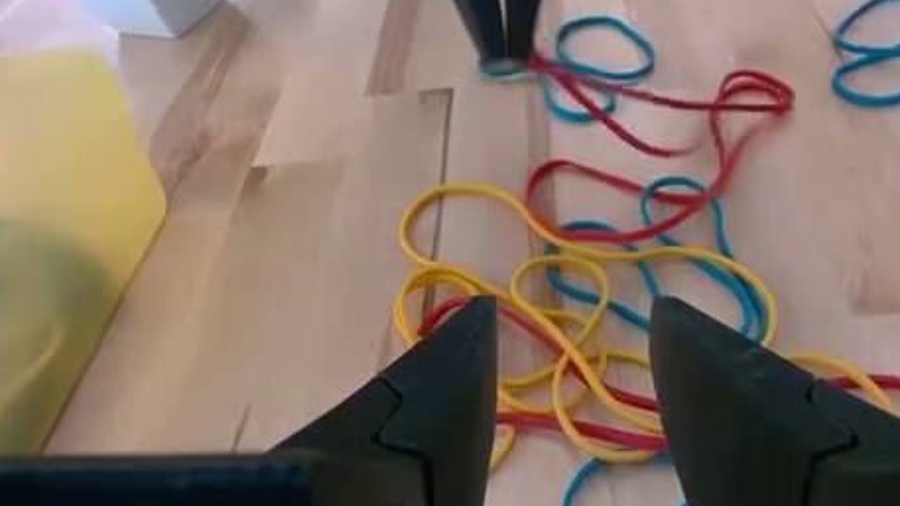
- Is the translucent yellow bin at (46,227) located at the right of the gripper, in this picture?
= Nope
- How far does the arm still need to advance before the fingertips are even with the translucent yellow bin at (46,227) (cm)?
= 8.4
